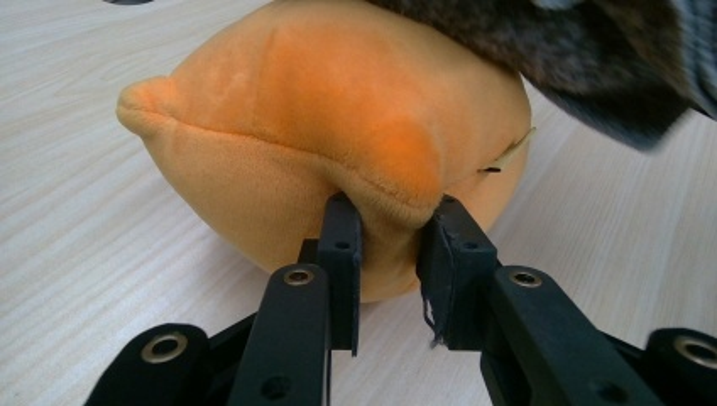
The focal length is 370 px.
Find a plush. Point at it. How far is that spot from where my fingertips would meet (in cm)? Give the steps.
Where the fingertips would meet: pixel (389, 227), depth ~ 11.4 cm
Plush: pixel (327, 100), depth ~ 8.9 cm
Forward = object depth - fingertip depth = 8.9 - 11.4 = -2.5 cm
Right of the fingertips ~ -1.7 cm
Down from the fingertips ~ -3.2 cm
Distance = sqrt(forward**2 + right**2 + down**2) = sqrt((-2.5)**2 + (-1.7)**2 + (-3.2)**2) = 4.4 cm
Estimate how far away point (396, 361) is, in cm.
15.5
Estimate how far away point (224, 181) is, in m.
0.10
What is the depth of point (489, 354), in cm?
7.3
